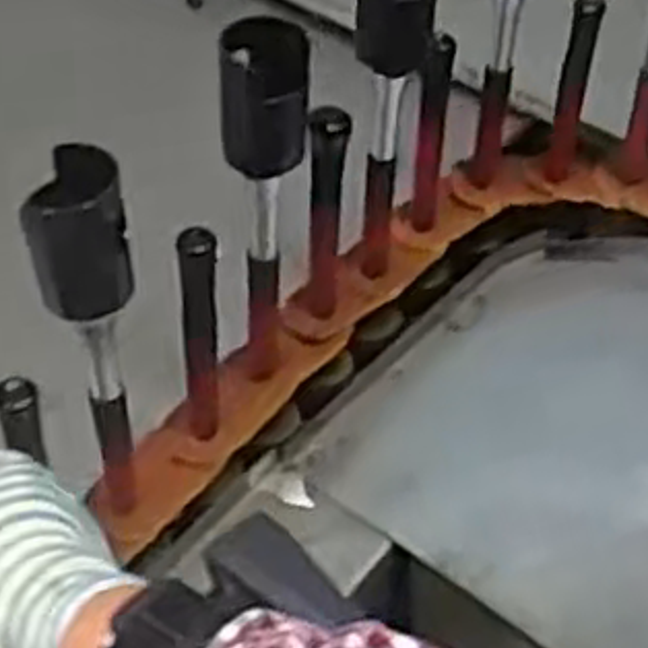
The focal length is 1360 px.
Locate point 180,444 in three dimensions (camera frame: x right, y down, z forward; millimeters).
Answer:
(-76, 63, 736)

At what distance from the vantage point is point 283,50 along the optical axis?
2.043 feet

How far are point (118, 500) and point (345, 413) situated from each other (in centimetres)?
14.7

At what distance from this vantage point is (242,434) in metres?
0.76

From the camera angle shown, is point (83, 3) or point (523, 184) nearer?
point (523, 184)

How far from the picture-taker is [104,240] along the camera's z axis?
0.56 meters

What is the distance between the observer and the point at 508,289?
33.21 inches

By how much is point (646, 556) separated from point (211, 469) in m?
0.23

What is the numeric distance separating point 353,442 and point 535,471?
104 millimetres

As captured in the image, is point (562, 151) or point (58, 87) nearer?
point (562, 151)

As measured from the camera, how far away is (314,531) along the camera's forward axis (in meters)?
0.73

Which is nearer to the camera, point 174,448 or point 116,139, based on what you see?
point 174,448

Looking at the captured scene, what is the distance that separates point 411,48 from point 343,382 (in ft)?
0.68

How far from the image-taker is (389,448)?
78.2 cm

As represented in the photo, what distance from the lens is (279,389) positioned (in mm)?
772

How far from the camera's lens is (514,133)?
0.93 metres

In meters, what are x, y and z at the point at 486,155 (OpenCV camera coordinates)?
(0.108, -0.112, 0.900)

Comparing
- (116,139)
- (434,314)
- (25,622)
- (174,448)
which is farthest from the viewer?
(116,139)

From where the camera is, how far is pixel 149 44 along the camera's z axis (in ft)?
3.42

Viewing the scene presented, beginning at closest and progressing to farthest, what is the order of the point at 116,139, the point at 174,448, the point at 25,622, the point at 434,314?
the point at 25,622, the point at 174,448, the point at 434,314, the point at 116,139

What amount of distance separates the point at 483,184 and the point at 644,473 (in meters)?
0.23

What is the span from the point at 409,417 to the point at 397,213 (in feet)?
0.44

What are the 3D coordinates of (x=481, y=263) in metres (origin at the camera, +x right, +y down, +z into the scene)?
(0.102, -0.039, 0.877)
